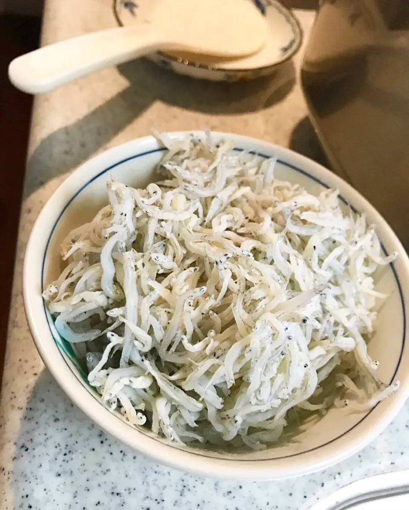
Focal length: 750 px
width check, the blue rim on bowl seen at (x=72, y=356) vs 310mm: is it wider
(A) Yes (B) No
(B)
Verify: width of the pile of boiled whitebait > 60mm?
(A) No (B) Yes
(B)
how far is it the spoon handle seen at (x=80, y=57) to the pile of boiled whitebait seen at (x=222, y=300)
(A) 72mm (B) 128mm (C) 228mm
(B)
